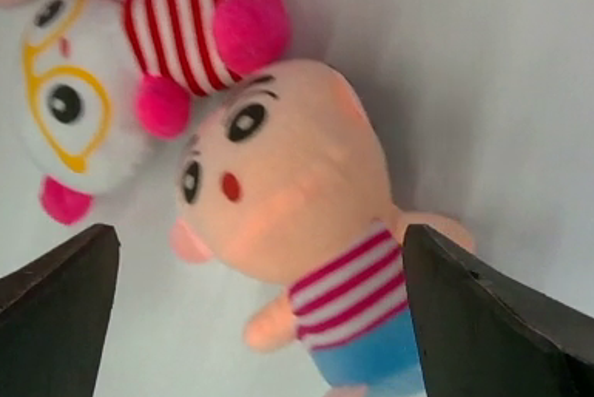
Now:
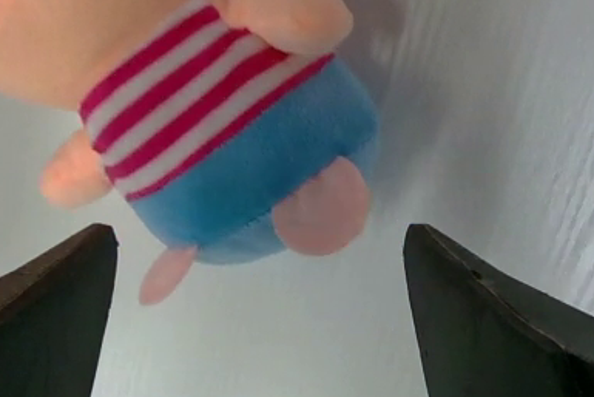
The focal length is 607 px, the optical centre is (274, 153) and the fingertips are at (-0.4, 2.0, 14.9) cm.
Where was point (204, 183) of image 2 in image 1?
[377, 341]
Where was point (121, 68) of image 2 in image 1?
[330, 264]
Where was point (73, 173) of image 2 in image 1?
[273, 328]
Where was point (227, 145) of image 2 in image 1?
[396, 317]
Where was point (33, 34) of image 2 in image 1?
[283, 240]
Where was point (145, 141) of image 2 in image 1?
[340, 311]
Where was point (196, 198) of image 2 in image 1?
[370, 351]
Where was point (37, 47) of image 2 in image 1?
[283, 247]
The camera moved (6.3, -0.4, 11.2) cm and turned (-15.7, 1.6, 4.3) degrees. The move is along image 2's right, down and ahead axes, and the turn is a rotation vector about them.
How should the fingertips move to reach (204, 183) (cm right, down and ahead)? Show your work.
In image 1: (377, 341)
Lens distortion: small
Corrected for the turn = (377, 341) rotated by (15.7, -1.6, -4.3) degrees = (363, 162)
Shift in x = 363 − 204 = 159 px
Pixels from centre = 363 − 274 = 89 px
Depth = (focal length × move right − pixels from centre × move ahead) / shift = (607 × 6.3 − 89 × 11.2) / 159 = (3824.1 − 996.8) / 159 = 2827.3 / 159 = 17.8 cm
Right of the camera = (x − centre x) × depth / focal length = (204 − 274) × 17.8 / 607 = -2.1 cm
Down from the camera = (y − centre y) × depth / focal length = (183 − 153) × 17.8 / 607 = 0.9 cm
From the fingertips = (right, down, depth) − fingertips = (-2.1, 0.9, 17.8) − (-0.4, 2.0, 14.9) = (-1.7, -1.1, 2.9) cm
Is that point where the fingertips would close? no
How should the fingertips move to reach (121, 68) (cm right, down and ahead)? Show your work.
In image 1: (330, 264)
Lens distortion: small
Corrected for the turn = (330, 264) rotated by (15.7, -1.6, -4.3) degrees = (314, 93)
Shift in x = 314 − 121 = 193 px
Pixels from centre = 314 − 274 = 40 px
Depth = (focal length × move right − pixels from centre × move ahead) / shift = (607 × 6.3 − 40 × 11.2) / 193 = (3824.1 − 448) / 193 = 3376.1 / 193 = 17.5 cm
Right of the camera = (x − centre x) × depth / focal length = (121 − 274) × 17.5 / 607 = -4.4 cm
Down from the camera = (y − centre y) × depth / focal length = (68 − 153) × 17.5 / 607 = -2.5 cm
From the fingertips = (right, down, depth) − fingertips = (-4.4, -2.5, 17.5) − (-0.4, 2.0, 14.9) = (-4.0, -4.5, 2.6) cm
Is that point where the fingertips would close? no
